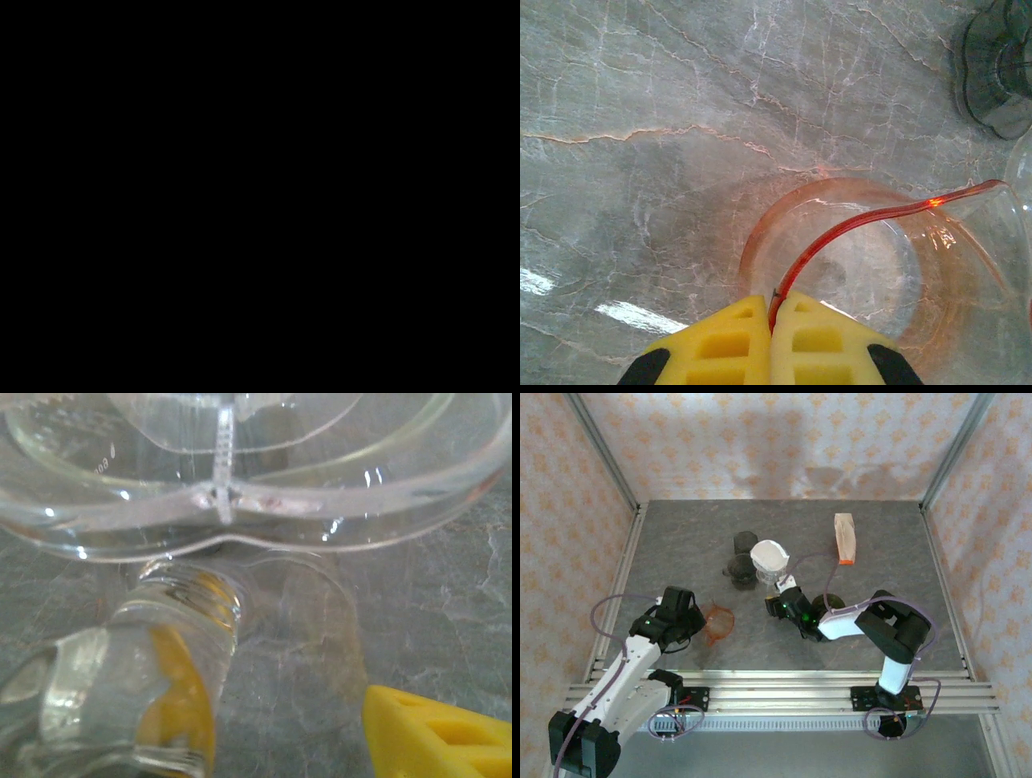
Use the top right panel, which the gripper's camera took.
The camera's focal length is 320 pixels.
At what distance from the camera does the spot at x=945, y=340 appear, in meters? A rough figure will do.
about 0.24 meters
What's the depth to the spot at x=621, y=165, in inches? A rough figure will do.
about 6 inches
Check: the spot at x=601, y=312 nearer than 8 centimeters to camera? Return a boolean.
false
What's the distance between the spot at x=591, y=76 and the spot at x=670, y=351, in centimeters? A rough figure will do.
about 13 centimeters
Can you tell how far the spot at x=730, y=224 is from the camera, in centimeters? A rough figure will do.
about 17 centimeters
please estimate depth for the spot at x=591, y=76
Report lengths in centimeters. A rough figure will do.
about 14 centimeters
